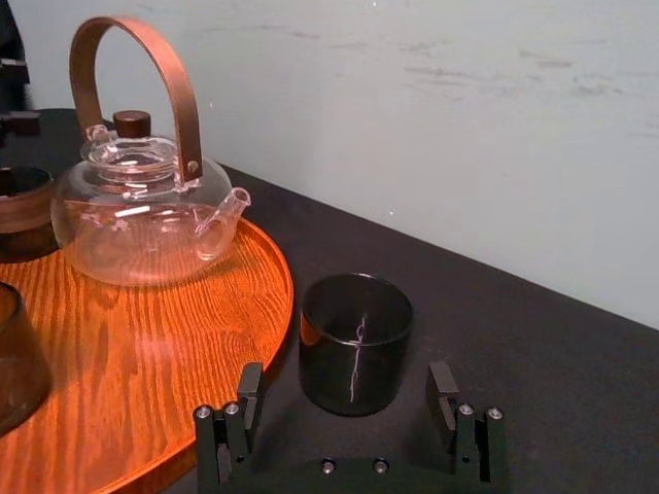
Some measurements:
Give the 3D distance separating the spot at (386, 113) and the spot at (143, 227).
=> 257 millimeters
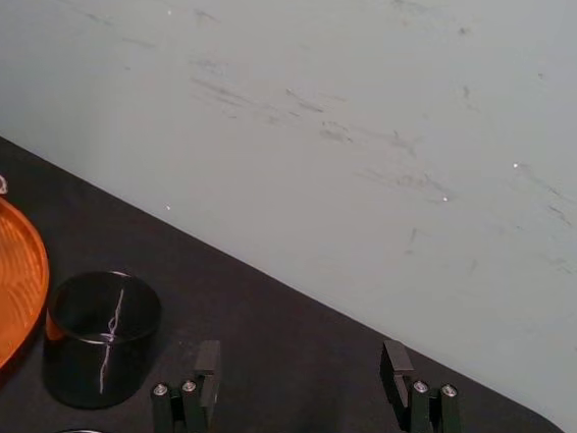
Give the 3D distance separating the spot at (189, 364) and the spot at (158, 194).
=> 231 millimeters
